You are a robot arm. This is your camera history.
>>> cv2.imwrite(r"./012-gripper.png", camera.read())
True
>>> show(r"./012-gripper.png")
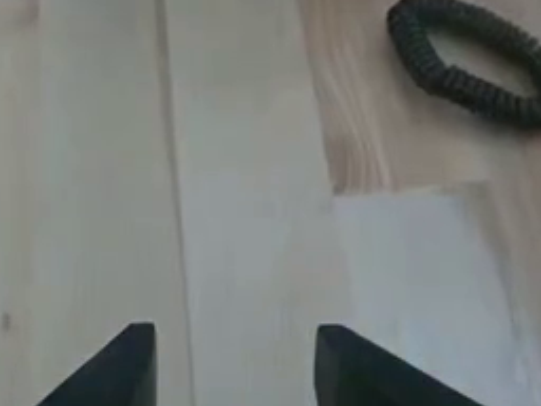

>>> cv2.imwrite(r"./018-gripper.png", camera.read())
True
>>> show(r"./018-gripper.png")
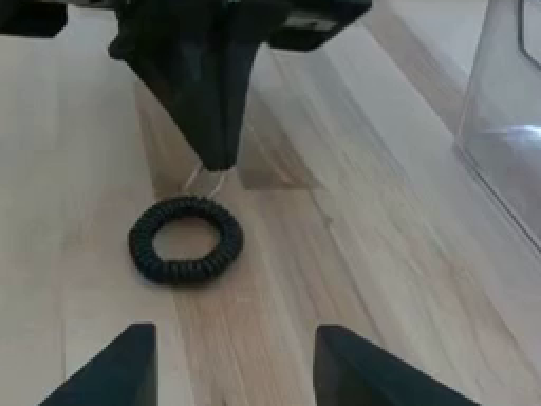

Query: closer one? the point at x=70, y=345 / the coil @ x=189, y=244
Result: The point at x=70, y=345
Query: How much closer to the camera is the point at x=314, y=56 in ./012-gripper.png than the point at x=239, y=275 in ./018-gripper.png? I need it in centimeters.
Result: 6.3 cm
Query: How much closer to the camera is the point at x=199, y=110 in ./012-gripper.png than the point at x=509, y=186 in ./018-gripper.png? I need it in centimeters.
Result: 14.5 cm
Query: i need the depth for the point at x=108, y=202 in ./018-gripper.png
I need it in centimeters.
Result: About 30.8 cm
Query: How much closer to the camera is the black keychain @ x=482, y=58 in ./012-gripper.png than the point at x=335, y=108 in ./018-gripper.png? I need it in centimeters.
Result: 18.5 cm
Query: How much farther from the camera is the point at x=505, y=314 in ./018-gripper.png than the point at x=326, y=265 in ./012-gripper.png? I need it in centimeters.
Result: 10.4 cm
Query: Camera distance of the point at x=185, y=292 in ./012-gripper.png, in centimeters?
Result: About 18.2 cm
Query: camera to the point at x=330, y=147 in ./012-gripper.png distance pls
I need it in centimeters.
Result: About 20.5 cm
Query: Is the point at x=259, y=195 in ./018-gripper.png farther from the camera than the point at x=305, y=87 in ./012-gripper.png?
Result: Yes
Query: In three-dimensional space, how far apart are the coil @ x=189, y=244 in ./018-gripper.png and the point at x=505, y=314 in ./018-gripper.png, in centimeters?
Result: About 13.2 cm
